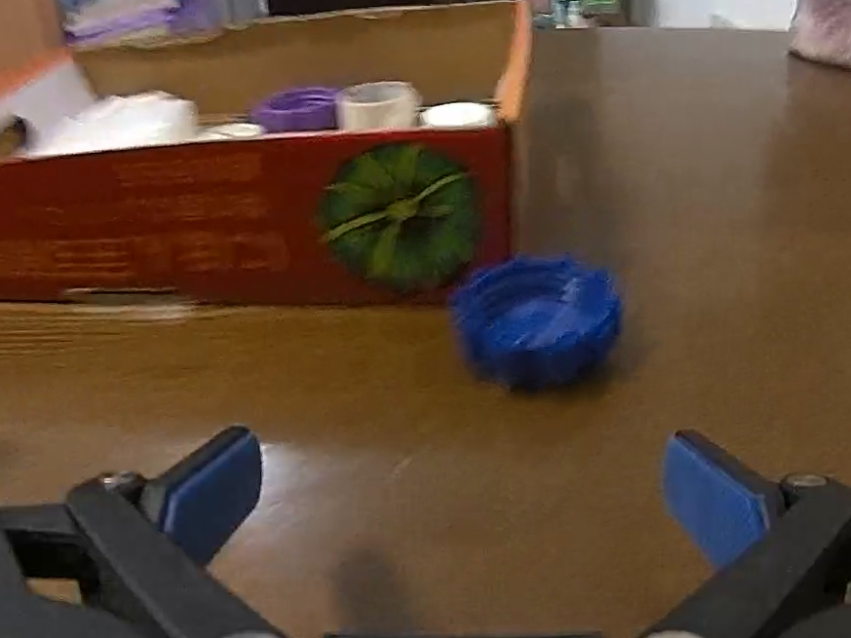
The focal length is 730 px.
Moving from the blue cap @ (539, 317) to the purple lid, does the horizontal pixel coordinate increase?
no
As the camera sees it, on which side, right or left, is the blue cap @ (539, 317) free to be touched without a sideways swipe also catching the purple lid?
right
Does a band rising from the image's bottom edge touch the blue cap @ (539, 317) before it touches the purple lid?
yes
